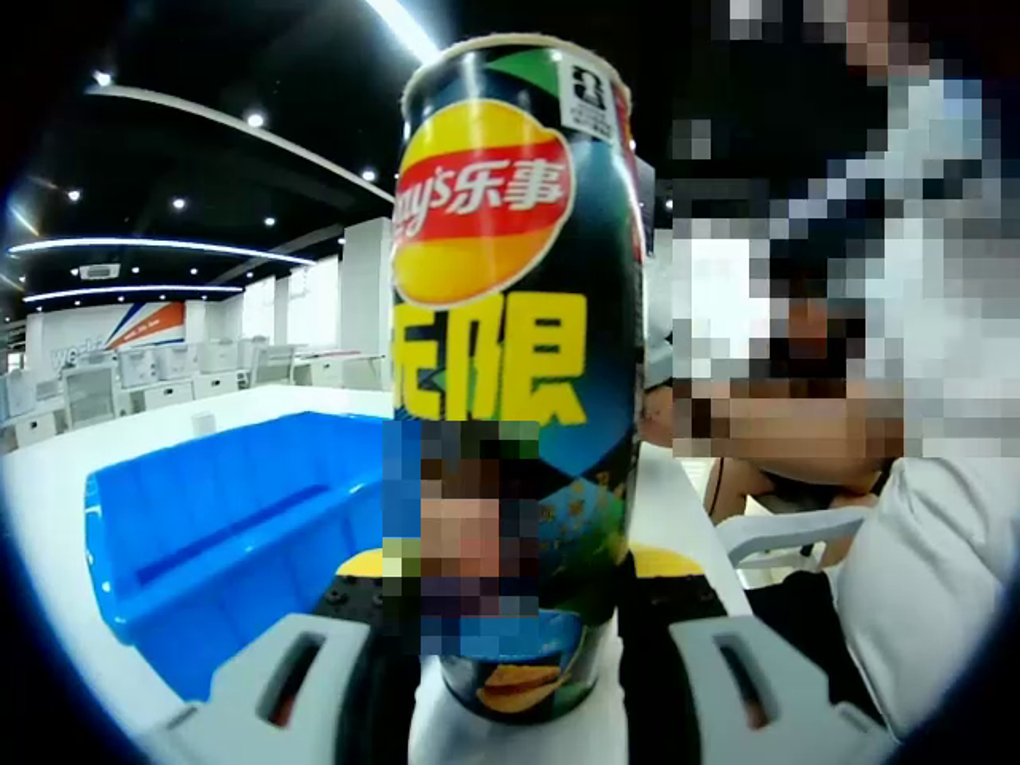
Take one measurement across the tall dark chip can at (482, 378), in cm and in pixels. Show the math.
True span ≈ 5.1 cm
Endpoints: (394, 378), (639, 378)
Span in pixels = 639 - 394 = 245 px
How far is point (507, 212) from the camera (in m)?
0.055
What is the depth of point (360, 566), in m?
0.076
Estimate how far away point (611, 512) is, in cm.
6.7
